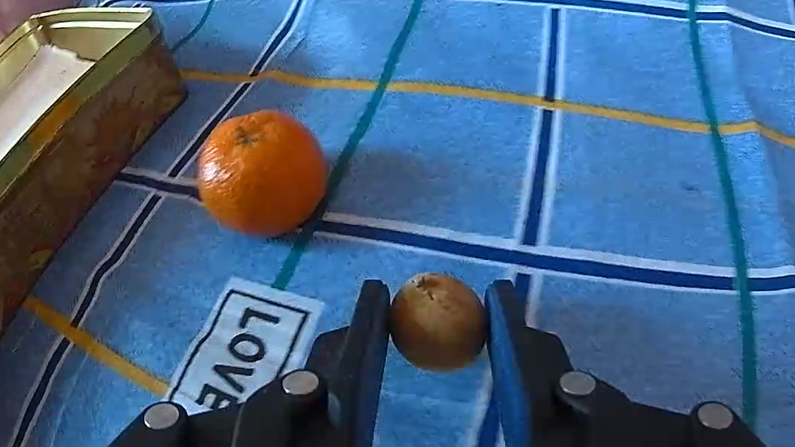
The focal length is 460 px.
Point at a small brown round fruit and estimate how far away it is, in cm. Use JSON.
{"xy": [438, 320], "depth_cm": 10.5}
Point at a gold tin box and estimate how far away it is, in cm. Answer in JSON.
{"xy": [50, 138], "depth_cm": 14.7}
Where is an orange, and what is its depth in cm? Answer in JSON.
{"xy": [262, 173], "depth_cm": 14.1}
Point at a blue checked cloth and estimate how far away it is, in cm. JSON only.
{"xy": [617, 124], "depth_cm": 18.6}
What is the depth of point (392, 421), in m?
0.113
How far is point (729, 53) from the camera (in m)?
0.200
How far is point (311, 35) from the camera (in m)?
0.245
